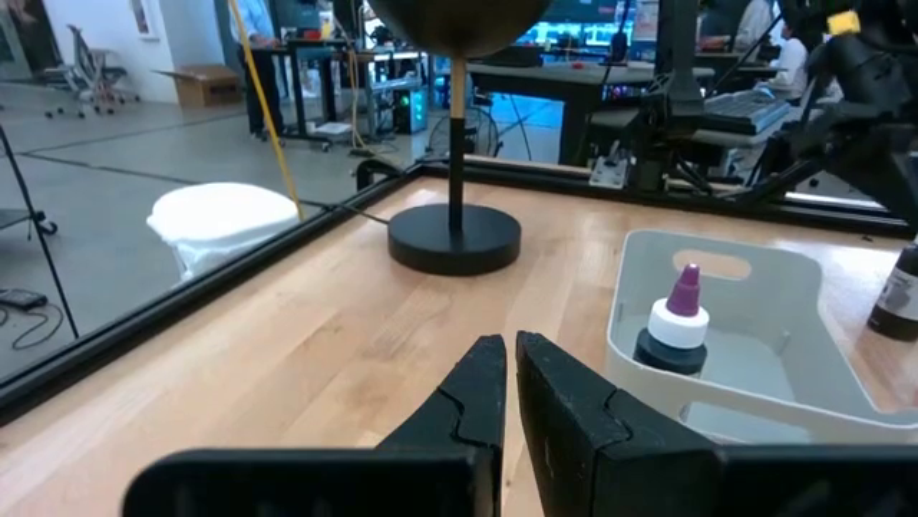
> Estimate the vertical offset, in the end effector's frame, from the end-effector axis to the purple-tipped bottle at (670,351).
2.7in down
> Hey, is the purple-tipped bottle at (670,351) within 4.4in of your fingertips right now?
No
